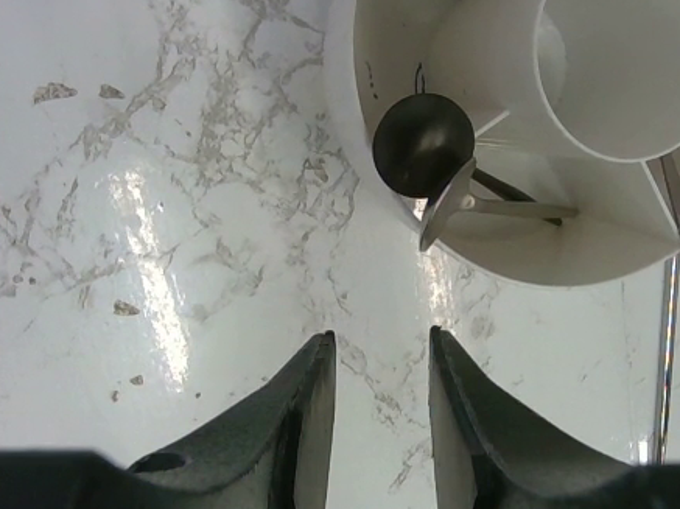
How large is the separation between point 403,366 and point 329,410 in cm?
16.6

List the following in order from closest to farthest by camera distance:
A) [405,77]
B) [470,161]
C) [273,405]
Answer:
[273,405], [470,161], [405,77]

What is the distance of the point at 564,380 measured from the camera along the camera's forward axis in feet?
1.027

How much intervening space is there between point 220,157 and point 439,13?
109 mm

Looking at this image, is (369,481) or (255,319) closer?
(255,319)

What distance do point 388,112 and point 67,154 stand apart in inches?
5.85

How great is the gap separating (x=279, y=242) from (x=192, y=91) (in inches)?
2.85

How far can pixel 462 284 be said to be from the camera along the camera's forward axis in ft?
0.960

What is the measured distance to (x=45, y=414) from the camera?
276 millimetres

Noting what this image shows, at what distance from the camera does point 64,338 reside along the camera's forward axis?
27.0cm

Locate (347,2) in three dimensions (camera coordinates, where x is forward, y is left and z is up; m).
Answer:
(0.173, -0.002, 0.071)

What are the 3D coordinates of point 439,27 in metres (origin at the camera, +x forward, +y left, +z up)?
(0.243, -0.040, 0.091)

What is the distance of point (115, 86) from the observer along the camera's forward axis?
252 millimetres

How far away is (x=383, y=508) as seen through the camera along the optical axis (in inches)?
12.30

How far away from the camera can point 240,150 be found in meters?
0.264

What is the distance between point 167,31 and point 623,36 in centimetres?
17.3

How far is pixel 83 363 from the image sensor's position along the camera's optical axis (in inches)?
10.77

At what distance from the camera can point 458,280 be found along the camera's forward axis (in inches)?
11.49

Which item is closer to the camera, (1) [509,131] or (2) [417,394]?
(1) [509,131]

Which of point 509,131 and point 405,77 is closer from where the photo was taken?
point 509,131

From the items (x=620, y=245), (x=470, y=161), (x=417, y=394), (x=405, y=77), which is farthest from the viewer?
(x=417, y=394)

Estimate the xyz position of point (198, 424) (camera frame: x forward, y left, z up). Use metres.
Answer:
(0.288, 0.066, -0.079)

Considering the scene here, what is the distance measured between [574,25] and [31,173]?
0.222m
